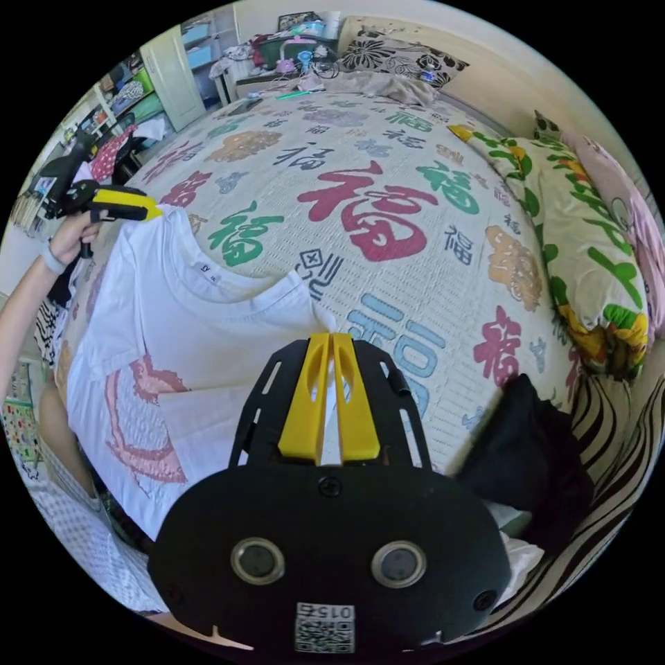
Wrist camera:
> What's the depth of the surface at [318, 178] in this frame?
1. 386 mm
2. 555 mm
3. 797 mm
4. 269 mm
4. 269 mm
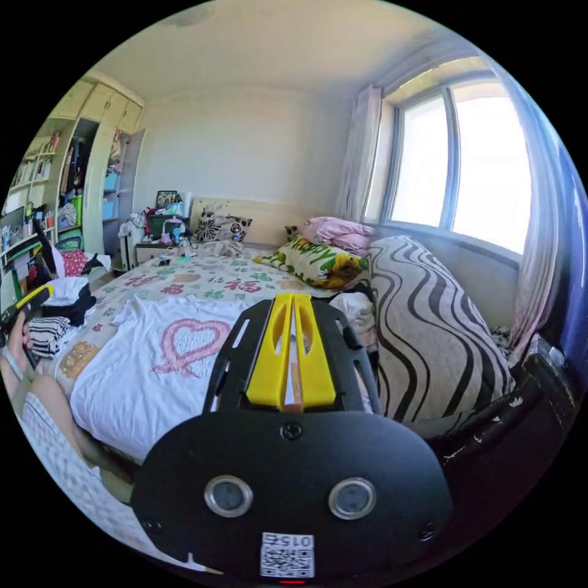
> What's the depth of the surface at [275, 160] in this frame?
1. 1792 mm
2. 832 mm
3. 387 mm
1. 1792 mm
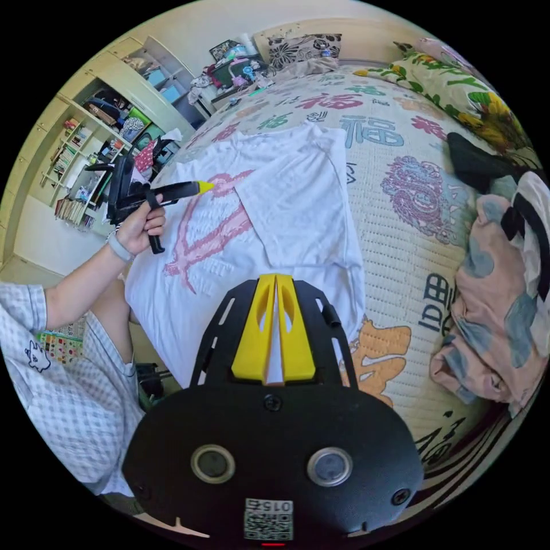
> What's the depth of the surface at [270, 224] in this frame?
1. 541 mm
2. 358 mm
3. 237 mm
3. 237 mm
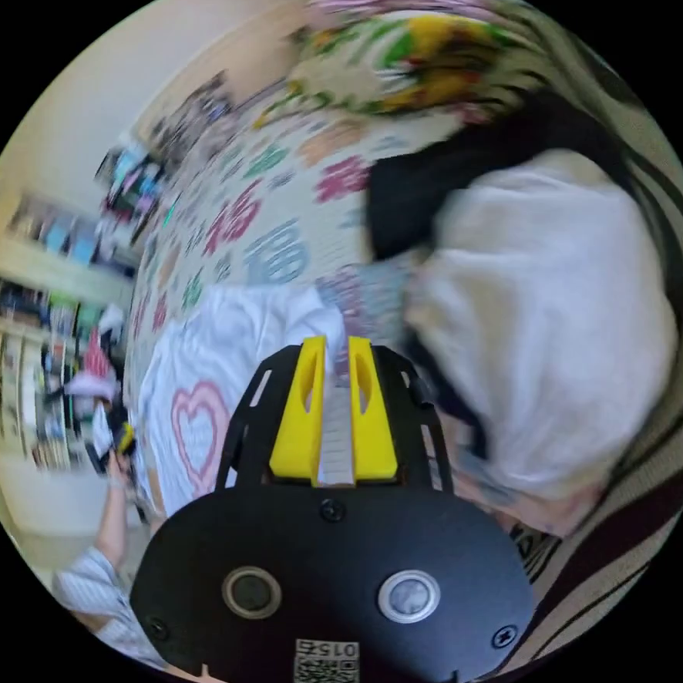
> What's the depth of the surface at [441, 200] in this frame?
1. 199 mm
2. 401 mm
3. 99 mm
1. 199 mm
